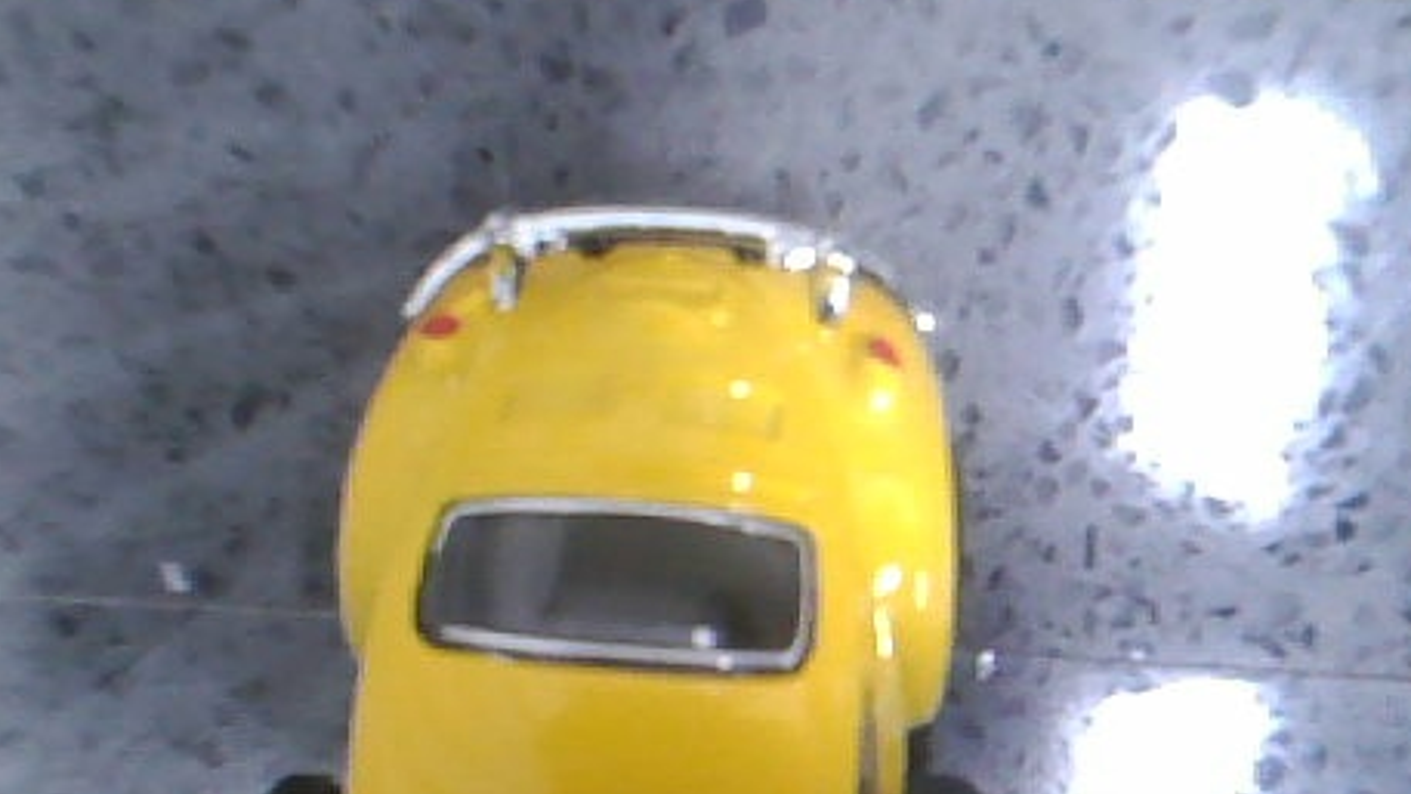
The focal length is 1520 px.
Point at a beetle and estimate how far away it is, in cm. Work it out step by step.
Pixel: (619, 446)
Endpoints: (346, 773), (905, 775)
Span in pixels = √((905 - 346)² + (775 - 773)²) = 559 px
Actual span ≈ 3.7 cm
Depth = focal length · actual span / span in pixels = 1520 · 3.7 / 559 = 10.1 cm
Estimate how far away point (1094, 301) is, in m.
0.124
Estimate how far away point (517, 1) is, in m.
0.124
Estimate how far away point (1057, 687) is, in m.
0.132
